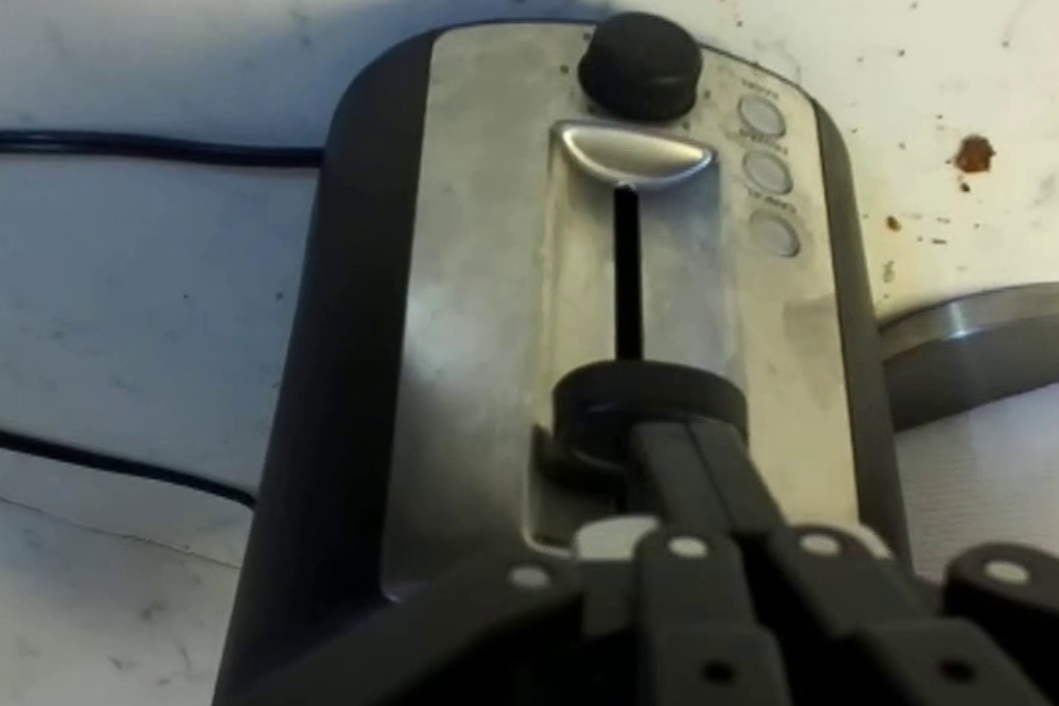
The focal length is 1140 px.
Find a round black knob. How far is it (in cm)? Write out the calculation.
Position in the image: (644, 58)
Endpoints: (582, 57), (699, 77)
Apparent size = √((699 - 582)² + (77 - 57)²) = 119 px
Actual size ≈ 2.7 cm
Distance = focal length × actual size / apparent size = 1140 × 2.7 / 119 = 25.9 cm
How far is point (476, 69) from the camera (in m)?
0.266
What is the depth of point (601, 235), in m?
0.242
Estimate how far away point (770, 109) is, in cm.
27.4
